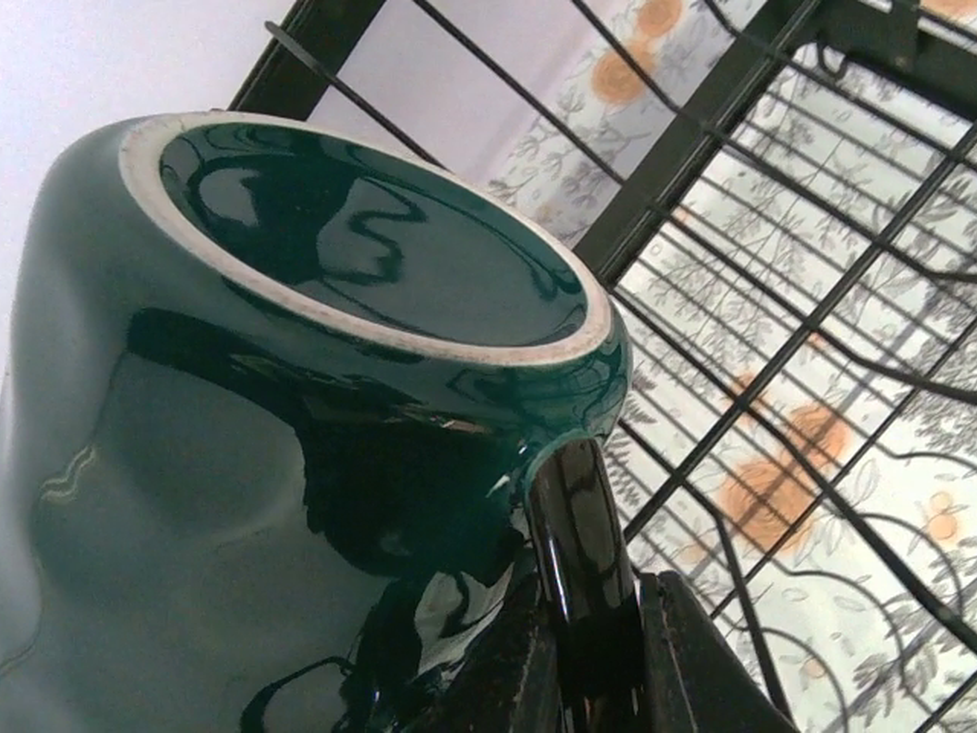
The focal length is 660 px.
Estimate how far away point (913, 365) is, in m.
0.31
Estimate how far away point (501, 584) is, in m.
0.09
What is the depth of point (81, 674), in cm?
8.1
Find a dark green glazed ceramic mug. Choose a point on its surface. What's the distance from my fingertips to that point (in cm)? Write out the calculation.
Where the fingertips would meet: pixel (600, 603), depth ≈ 9.5 cm
Dark green glazed ceramic mug: pixel (316, 347), depth ≈ 6.8 cm
Forward = object depth - fingertip depth = 6.8 - 9.5 = -2.7 cm
Right of the fingertips ≈ -3.0 cm
Down from the fingertips ≈ -3.6 cm
Straight-line distance = √(forward² + right² + down²) = √((-2.7)² + (-3.0)² + (-3.6)²) = 5.4 cm
